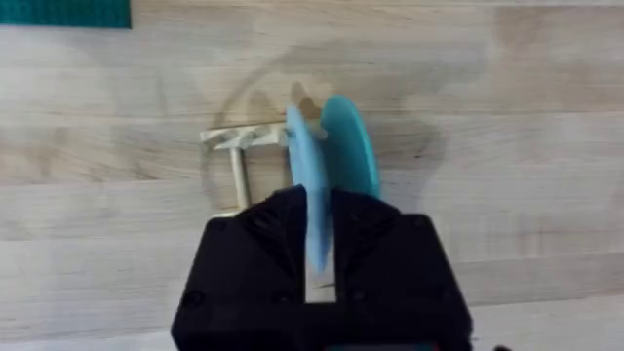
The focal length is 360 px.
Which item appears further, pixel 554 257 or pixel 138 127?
pixel 554 257

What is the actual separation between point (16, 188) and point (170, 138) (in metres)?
0.128

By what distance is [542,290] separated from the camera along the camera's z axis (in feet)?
1.132

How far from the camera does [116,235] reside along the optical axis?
11.74 inches

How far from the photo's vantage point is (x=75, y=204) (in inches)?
11.46

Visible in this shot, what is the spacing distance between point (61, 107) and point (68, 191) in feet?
0.220

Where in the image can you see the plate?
(311,185)

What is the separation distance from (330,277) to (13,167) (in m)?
0.274

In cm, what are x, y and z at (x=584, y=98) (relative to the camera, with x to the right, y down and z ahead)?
(24.1, -6.4, 32.0)

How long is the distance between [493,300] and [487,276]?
2.7cm

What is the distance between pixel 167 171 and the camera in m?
0.294

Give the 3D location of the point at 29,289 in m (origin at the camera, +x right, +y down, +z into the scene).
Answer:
(-0.240, 0.099, 0.298)

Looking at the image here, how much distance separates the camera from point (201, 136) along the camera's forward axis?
285 millimetres

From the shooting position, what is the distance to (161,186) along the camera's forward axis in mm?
295

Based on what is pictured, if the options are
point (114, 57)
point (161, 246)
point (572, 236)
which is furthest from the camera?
point (572, 236)

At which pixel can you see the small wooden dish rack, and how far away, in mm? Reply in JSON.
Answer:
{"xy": [239, 146], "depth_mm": 277}

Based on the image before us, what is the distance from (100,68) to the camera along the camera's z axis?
27.7cm

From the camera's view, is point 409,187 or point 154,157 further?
point 409,187

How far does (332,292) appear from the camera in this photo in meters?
0.324
